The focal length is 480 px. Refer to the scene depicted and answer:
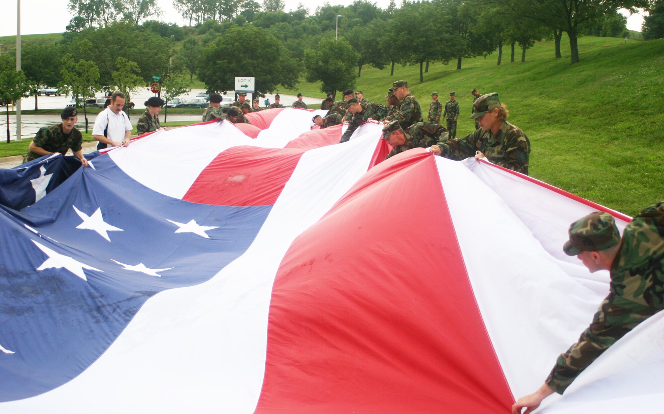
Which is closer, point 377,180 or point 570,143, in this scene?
point 377,180

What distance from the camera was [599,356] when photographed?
1780 millimetres

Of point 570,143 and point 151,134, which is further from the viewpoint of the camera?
point 570,143

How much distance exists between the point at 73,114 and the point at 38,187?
3.20 feet

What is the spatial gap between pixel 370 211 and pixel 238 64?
3627 centimetres

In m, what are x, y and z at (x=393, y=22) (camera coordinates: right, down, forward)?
(4.95, -14.91, 39.03)

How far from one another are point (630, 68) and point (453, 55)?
1976 cm

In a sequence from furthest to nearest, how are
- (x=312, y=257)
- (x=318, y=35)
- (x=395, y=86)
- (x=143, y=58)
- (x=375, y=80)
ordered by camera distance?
(x=318, y=35), (x=375, y=80), (x=143, y=58), (x=395, y=86), (x=312, y=257)

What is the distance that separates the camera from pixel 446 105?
51.1 feet

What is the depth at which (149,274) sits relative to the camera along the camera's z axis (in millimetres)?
3719

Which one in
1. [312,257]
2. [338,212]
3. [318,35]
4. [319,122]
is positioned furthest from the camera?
[318,35]

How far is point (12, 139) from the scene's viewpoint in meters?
17.6

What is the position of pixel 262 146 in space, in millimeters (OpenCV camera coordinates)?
(-1071, -933, 7438)

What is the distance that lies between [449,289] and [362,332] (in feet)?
1.61

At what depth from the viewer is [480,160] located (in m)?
3.45

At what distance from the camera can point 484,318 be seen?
7.52ft

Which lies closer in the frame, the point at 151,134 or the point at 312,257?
the point at 312,257

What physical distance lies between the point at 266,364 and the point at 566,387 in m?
1.35

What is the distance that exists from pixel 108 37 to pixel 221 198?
41500 millimetres

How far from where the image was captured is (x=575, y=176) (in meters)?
8.59

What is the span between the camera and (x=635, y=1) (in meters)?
19.8

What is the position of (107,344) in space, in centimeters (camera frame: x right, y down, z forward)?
(-127, 78, 274)

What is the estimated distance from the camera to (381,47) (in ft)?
135
